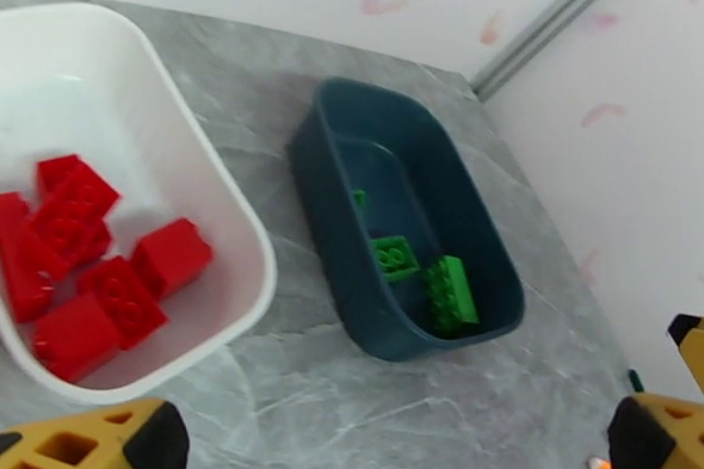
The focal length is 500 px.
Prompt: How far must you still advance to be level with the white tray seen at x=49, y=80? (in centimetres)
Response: 23.1 centimetres.

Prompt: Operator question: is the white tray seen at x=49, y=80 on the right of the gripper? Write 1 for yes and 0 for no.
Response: 0

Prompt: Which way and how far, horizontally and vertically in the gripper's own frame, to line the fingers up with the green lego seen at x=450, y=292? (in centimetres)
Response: Right 4.1 centimetres / down 18.7 centimetres.

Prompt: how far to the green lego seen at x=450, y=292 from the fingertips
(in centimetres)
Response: 32.9 centimetres.

